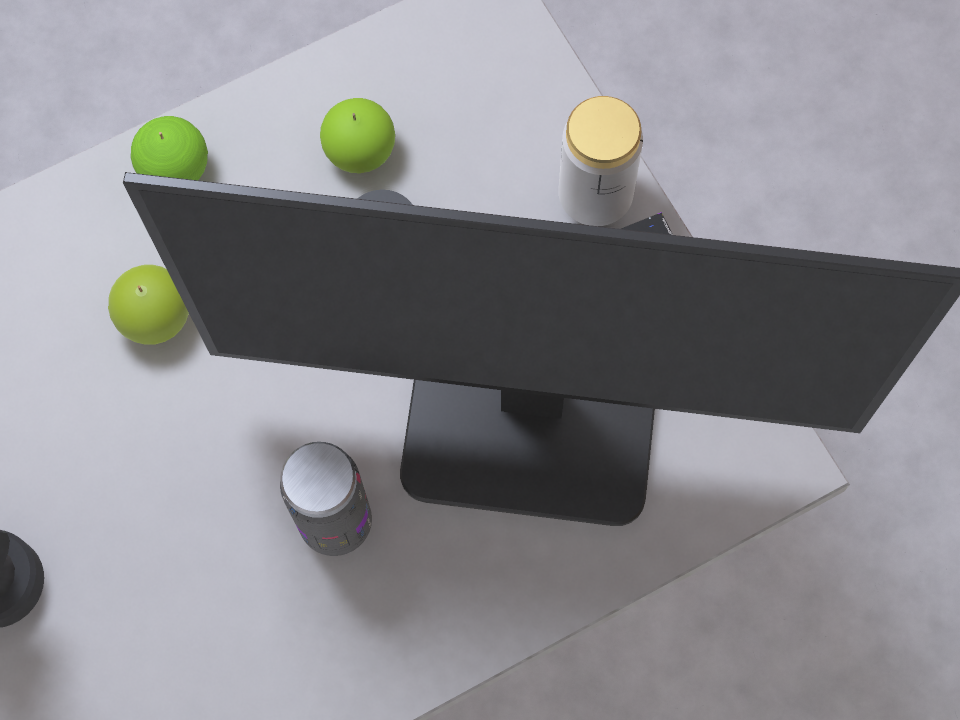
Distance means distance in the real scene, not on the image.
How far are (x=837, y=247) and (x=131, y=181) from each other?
1.45m

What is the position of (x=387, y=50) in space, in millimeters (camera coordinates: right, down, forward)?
(-91, -305, 1606)

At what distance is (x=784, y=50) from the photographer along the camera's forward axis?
2422mm

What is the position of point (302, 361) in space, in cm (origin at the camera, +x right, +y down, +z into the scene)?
(-15.0, 0.1, 137.9)

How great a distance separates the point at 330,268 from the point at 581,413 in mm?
378

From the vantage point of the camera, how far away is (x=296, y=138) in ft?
5.17

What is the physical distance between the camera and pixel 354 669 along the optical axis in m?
1.41

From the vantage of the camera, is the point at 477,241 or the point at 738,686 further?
the point at 738,686

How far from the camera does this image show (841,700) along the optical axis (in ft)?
6.92

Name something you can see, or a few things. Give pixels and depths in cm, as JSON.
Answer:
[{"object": "jar", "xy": [600, 160], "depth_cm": 141.4}]

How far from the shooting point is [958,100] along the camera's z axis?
7.846 ft

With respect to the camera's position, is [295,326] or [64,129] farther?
[64,129]

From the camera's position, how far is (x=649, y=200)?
1.55 metres

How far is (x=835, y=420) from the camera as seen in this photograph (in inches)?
52.80

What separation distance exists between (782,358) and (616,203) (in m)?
0.33

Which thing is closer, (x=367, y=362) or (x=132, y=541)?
(x=367, y=362)

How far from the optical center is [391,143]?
152.9 cm

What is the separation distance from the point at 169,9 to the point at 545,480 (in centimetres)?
130.3
